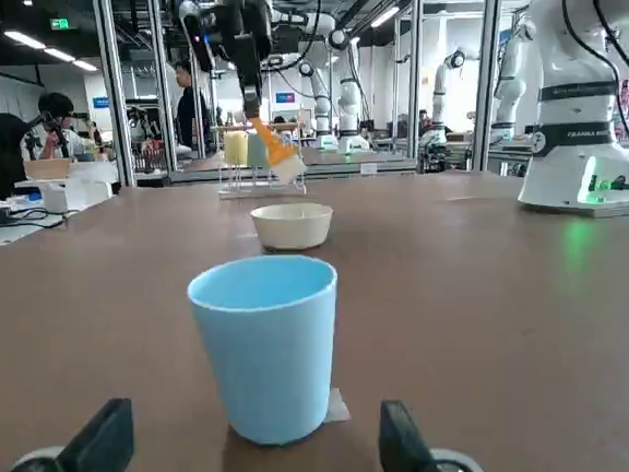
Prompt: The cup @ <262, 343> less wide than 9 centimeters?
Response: yes

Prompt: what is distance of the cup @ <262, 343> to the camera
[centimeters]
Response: 19.7 centimeters

